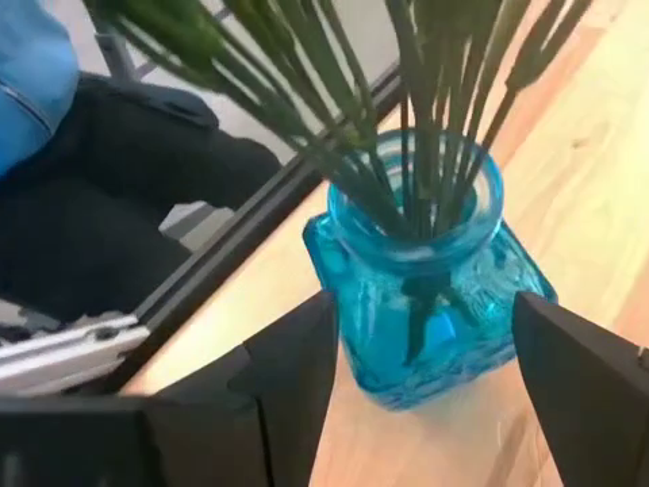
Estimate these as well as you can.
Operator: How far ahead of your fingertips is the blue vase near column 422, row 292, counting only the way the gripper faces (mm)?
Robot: 16 millimetres
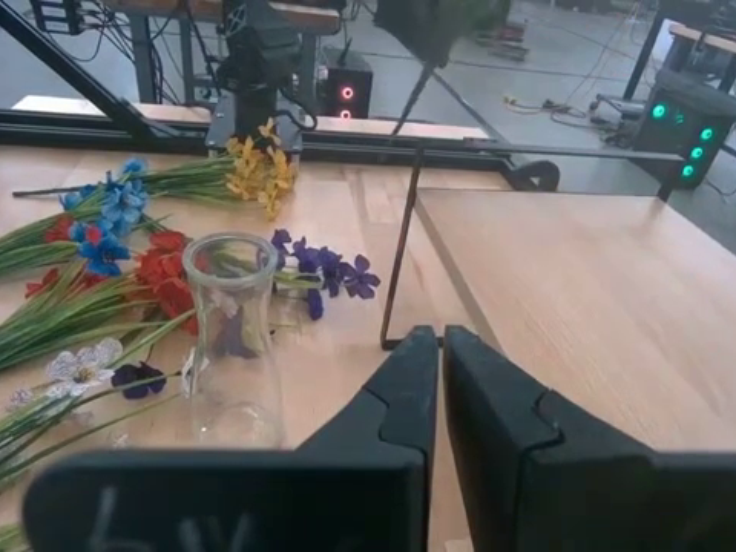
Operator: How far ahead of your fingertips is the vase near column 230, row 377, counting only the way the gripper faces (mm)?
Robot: 145 millimetres
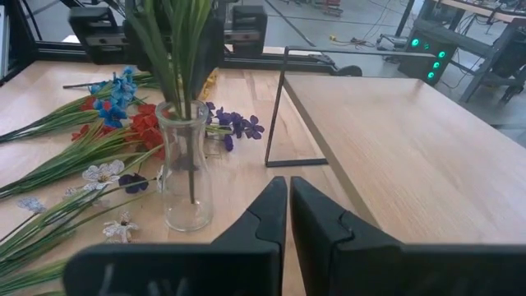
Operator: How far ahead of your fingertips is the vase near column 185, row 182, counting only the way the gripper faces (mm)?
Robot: 148 millimetres
